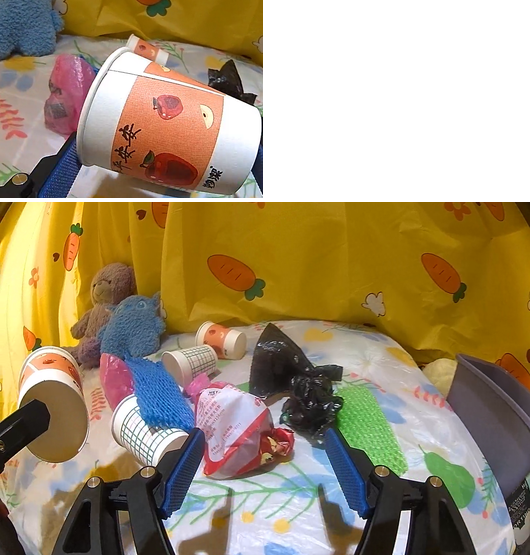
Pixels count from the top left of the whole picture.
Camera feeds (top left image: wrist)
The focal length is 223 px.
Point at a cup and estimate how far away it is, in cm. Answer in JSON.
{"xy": [167, 131], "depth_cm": 9.2}
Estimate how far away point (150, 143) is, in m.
0.091
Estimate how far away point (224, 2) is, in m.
0.513
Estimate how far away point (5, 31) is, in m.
0.336
